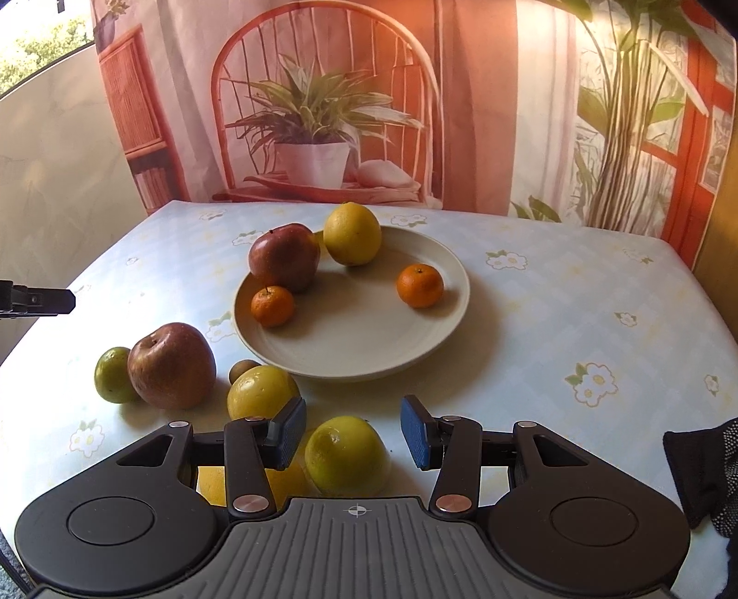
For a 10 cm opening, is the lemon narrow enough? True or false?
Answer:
True
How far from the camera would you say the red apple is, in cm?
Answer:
27.6
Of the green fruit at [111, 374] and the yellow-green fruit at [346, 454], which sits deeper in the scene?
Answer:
green fruit
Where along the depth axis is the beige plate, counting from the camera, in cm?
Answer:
26.4
